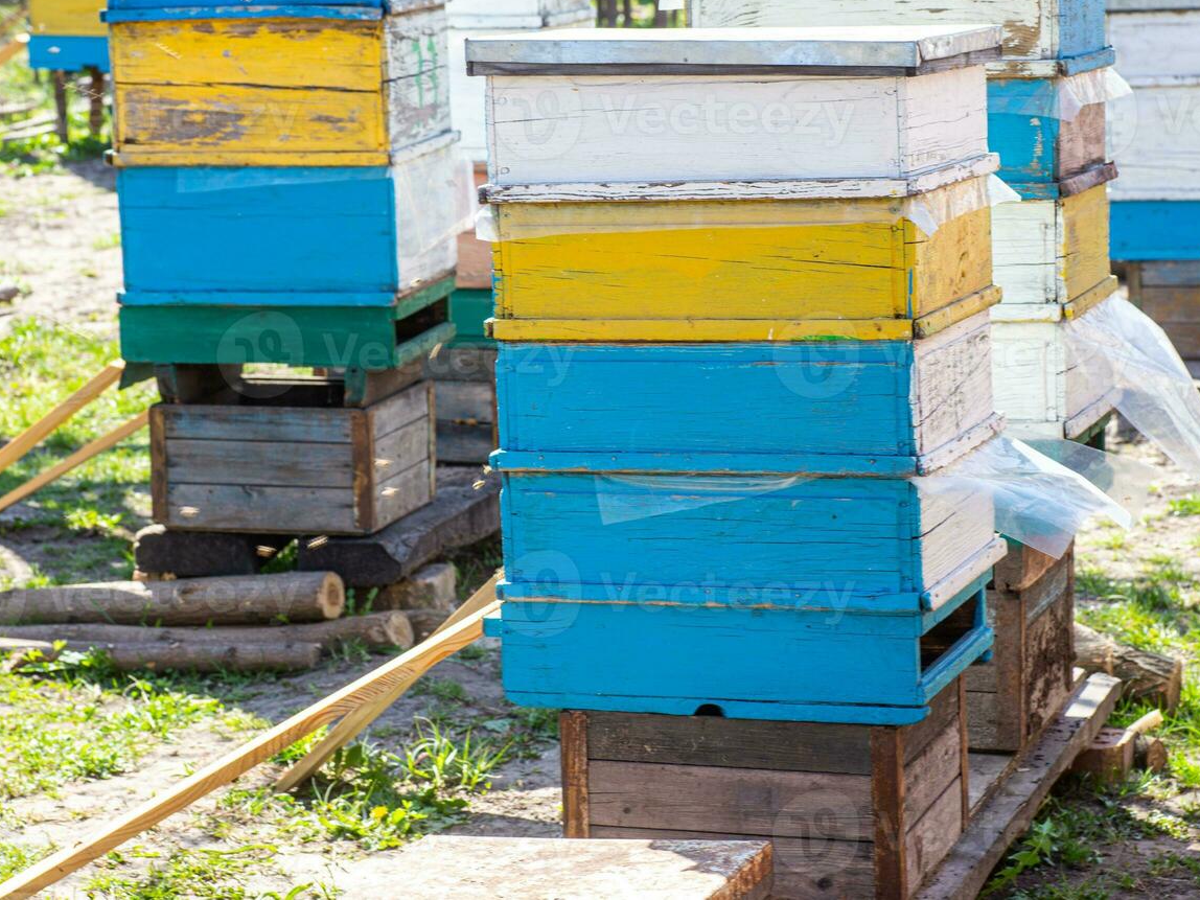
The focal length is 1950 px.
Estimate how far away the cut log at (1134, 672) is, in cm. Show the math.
Edges: (1074, 649), (1181, 688)
True size ≈ 28.9 cm
Size in the image = √((1181 − 1074)² + (688 − 649)²) = 114 px
Distance = focal length × true size / size in the image = 1950 × 28.9 / 114 = 494.3 cm
